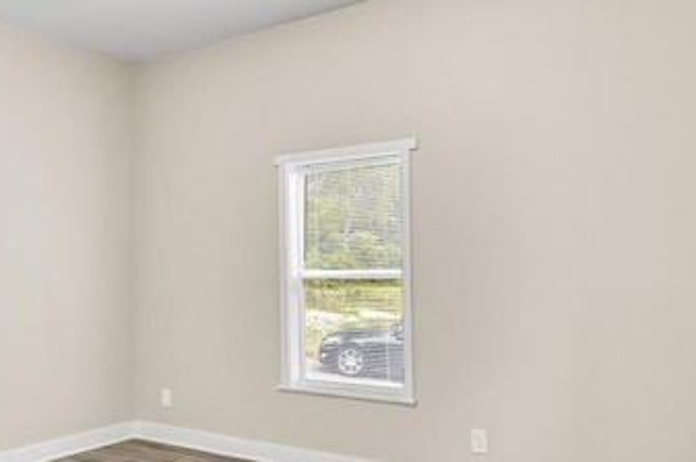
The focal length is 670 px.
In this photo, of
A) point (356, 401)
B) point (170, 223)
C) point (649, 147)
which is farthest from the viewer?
point (170, 223)

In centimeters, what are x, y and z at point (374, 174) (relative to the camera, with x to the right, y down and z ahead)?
(15, -33, 403)

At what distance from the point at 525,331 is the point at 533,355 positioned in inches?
5.1

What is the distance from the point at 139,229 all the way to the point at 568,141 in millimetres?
3045

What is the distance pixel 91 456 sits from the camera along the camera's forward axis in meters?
4.22

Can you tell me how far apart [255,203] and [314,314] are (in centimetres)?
83

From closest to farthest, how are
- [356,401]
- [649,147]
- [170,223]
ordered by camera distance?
[649,147] → [356,401] → [170,223]

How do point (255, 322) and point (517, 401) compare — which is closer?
point (517, 401)

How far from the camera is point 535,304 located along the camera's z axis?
3410mm

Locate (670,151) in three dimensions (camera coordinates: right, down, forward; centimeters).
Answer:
(143, -34, 315)

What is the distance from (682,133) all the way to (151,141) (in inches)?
134

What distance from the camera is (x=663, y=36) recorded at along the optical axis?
10.5 feet

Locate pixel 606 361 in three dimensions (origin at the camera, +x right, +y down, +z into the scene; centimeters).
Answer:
(121, 63, 323)

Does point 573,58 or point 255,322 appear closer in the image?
point 573,58

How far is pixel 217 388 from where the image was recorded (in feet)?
14.5

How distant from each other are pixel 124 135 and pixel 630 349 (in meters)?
3.65

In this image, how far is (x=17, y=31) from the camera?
13.7ft

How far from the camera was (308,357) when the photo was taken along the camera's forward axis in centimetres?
421

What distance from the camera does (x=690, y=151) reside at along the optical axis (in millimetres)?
3107

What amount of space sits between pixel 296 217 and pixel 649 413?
2261 millimetres

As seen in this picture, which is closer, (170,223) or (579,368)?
(579,368)

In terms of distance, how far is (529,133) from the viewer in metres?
3.48

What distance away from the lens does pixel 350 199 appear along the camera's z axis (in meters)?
4.12
